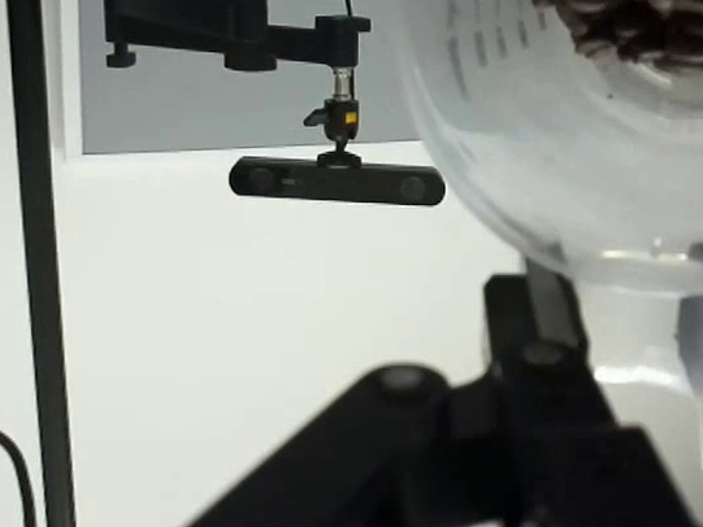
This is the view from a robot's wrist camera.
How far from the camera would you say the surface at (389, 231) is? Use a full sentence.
The camera is separated from the surface at (389, 231) by 226 cm.
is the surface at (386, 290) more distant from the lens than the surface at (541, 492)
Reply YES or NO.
YES
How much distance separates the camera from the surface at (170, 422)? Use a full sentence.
The surface at (170, 422) appears at a camera distance of 216 cm.
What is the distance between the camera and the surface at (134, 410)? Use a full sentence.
From where the picture was taken, the surface at (134, 410) is about 211 cm away.
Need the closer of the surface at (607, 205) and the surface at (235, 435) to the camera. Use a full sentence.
Checking the surface at (607, 205) against the surface at (235, 435), the one with less depth is the surface at (607, 205).
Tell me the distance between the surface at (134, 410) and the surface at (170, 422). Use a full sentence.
The distance of the surface at (134, 410) from the surface at (170, 422) is about 9 cm.
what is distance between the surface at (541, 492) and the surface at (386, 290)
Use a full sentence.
A straight line from the surface at (541, 492) to the surface at (386, 290) would be 222 cm long.
